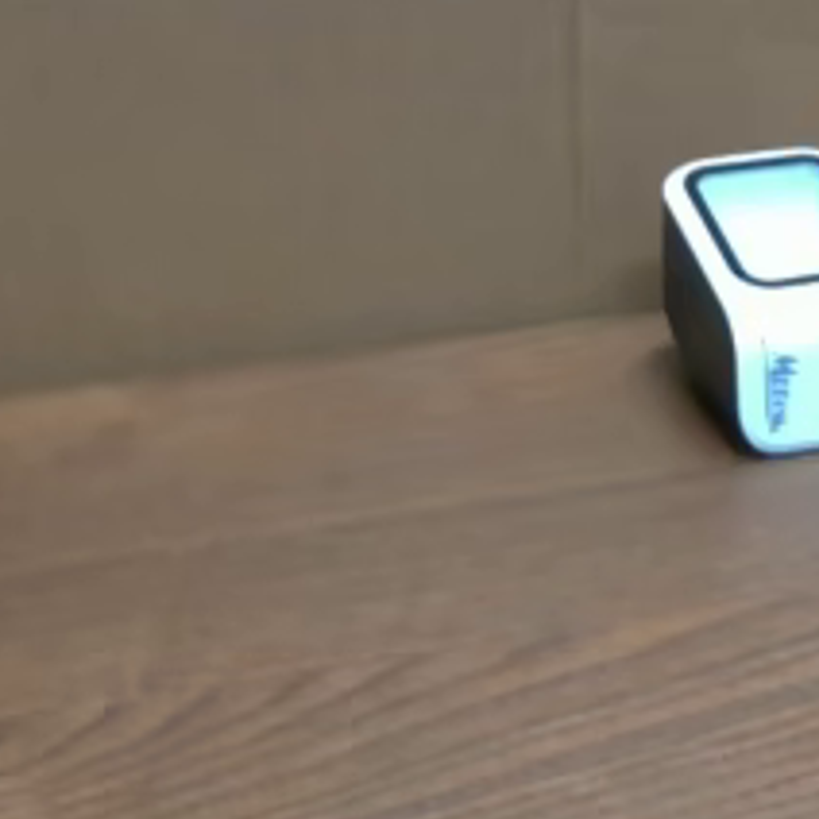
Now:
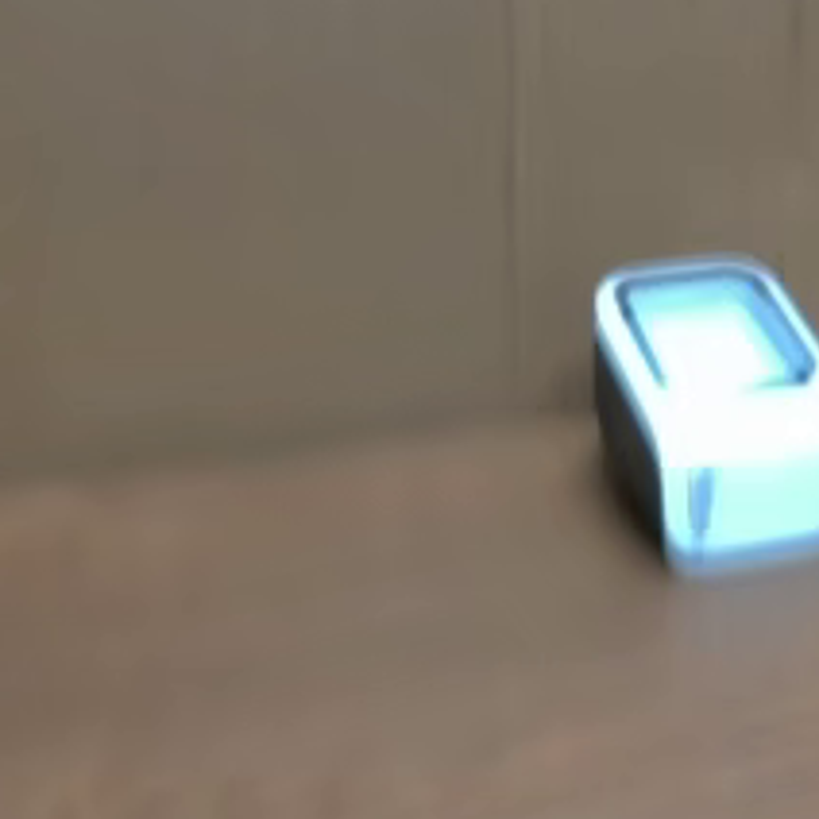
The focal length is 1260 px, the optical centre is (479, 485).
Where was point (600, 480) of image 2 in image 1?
[671, 371]
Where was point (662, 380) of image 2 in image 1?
[737, 270]
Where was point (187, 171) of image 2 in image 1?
[236, 55]
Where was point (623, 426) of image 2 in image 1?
[695, 317]
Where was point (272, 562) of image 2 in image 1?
[327, 457]
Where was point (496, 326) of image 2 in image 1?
[558, 219]
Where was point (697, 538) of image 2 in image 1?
[774, 427]
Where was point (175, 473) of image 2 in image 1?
[227, 373]
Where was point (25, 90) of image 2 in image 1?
out of view
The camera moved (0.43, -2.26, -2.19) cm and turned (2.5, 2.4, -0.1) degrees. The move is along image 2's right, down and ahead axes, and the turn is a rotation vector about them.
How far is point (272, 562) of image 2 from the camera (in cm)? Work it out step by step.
Same point in image 1: (327, 457)
Lens distortion: small
With the camera's turn undone = (327, 457) rotated by (-2.5, -2.4, 0.1) degrees = (273, 512)
Shift in y = 512 − 562 = -50 px
Pixels from centre = 512 − 485 = 27 px
Depth = (focal length × move down − pixels from centre × move ahead) ÷ shift = (1260 × (-2.26) − 27 × (-2.19)) ÷ (-50) = (-2847.6 − (-59.13)) ÷ (-50) = -2788.47 ÷ (-50) = 55.8 cm
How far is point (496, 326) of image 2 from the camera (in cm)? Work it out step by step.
Same point in image 1: (558, 219)
Lens distortion: small
With the camera's turn undone = (558, 219) rotated by (-2.5, -2.4, 0.1) degrees = (505, 276)
Shift in y = 276 − 326 = -50 px
Pixels from centre = 276 − 485 = -209 px
Depth = (focal length × move down − pixels from centre × move ahead) ÷ shift = (1260 × (-2.26) − (-209) × (-2.19)) ÷ (-50) = (-2847.6 − 457.71) ÷ (-50) = -3305.31 ÷ (-50) = 66.1 cm
